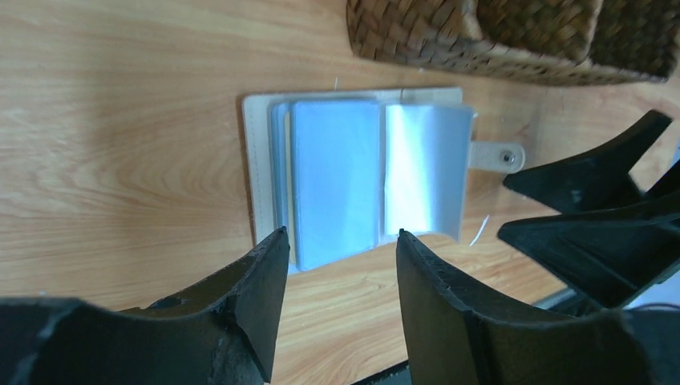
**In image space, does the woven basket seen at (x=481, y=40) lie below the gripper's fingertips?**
No.

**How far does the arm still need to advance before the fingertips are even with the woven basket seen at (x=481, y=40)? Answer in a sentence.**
Along the gripper's pointing direction, the woven basket seen at (x=481, y=40) lies ahead of the fingertips by 0.058 metres.

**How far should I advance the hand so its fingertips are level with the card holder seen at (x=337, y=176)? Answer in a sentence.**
Along the tool axis, the card holder seen at (x=337, y=176) sits beyond the tool tip by 0.052 metres.

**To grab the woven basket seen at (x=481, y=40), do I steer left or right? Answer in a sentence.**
To reach the woven basket seen at (x=481, y=40), the hand has to go right.

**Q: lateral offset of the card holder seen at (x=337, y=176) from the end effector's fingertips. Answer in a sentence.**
The lateral offset of the card holder seen at (x=337, y=176) from the gripper fingertips is 0.004 metres left.

